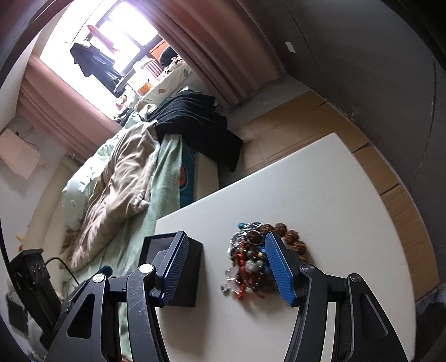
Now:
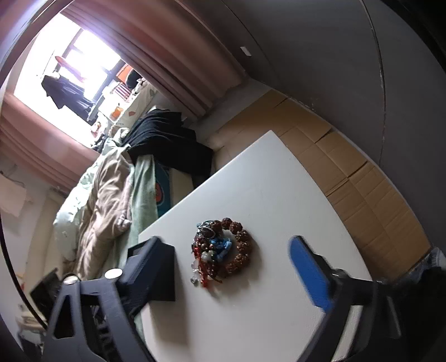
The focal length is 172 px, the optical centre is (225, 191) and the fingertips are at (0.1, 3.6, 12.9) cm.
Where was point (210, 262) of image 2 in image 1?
[256, 274]
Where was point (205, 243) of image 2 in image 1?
[252, 251]
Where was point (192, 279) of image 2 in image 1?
[222, 287]
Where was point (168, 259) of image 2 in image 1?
[195, 258]
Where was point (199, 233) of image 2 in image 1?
[244, 236]
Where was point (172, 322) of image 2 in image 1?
[188, 330]
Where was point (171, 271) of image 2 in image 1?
[196, 272]
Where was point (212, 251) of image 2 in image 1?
[261, 262]
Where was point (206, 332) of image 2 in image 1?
[230, 348]
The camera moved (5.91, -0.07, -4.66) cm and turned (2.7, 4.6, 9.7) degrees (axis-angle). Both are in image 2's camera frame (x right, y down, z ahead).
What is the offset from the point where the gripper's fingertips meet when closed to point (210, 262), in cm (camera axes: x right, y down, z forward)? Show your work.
In image 1: (256, 274)
Lens distortion: too large to triangulate
Depth by eye ≈ 22.9 cm
Right of the camera ≈ -2.2 cm
Down from the camera ≈ 10.1 cm
Offset = (right, down, depth) − fingertips = (-2.2, 10.1, 22.9) − (0.1, 3.6, 12.9) = (-2.3, 6.5, 10.0) cm
Between the fingers? no
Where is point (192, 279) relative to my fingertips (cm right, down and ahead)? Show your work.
In image 1: (222, 287)
Lens distortion: too large to triangulate
Depth by eye ≈ 25.8 cm
Right of the camera ≈ -5.6 cm
Down from the camera ≈ 14.9 cm
Offset = (right, down, depth) − fingertips = (-5.6, 14.9, 25.8) − (0.1, 3.6, 12.9) = (-5.7, 11.3, 12.9) cm
Between the fingers? no
